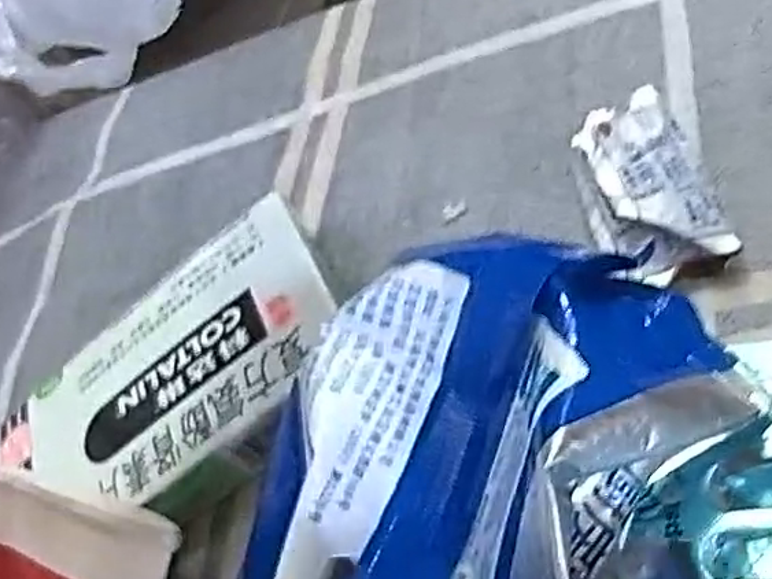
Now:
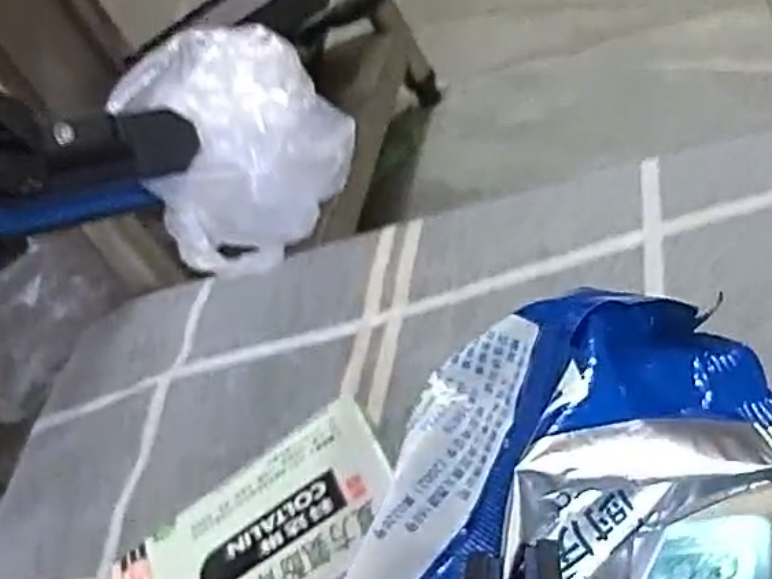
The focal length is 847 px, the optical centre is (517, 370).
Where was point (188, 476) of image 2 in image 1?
[87, 315]
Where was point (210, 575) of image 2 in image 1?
[95, 441]
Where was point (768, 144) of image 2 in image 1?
out of view
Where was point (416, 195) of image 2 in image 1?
hidden
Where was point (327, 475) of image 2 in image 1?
[243, 297]
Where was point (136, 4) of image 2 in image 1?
out of view
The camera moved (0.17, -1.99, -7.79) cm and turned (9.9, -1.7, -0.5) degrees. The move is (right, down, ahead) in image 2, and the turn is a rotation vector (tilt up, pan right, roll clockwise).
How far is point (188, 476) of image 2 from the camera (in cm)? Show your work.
Same point in image 1: (87, 315)
Lens distortion: too large to triangulate
Estimated depth ~ 35.5 cm
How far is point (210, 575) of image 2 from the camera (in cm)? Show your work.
Same point in image 1: (95, 441)
Lens distortion: too large to triangulate
Estimated depth ~ 28.8 cm
